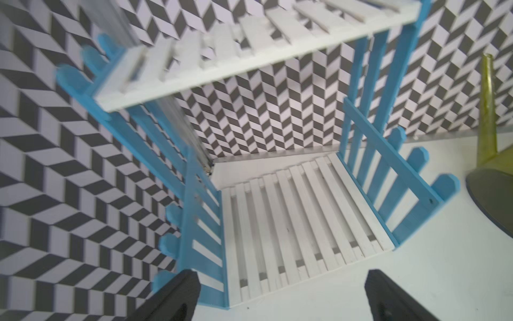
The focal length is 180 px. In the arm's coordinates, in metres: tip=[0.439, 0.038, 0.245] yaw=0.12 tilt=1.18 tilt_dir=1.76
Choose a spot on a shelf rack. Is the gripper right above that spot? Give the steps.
Shelf rack: at (299, 219)
Spot straight below the gripper: (292, 309)
Gap right in the picture: about 0.027 m
Gap up in the picture: about 0.133 m
Picture right, in the arm's axes = (cos(yaw), sin(yaw)) = (cos(0.12), sin(0.12)) = (0.993, 0.120)
Picture up, in the arm's axes = (-sin(yaw), cos(yaw)) = (-0.120, 0.993)
Move = gap right * picture right + gap up * picture up = 0.027 * (0.993, 0.120) + 0.133 * (-0.120, 0.993) = (0.011, 0.135) m
Goal = tip + move = (0.439, 0.038) + (0.011, 0.135) = (0.450, 0.173) m
Length of the move = sqrt(0.011^2 + 0.135^2) = 0.135 m
Lined up (within 0.02 m)? 0.135 >= 0.02, so no
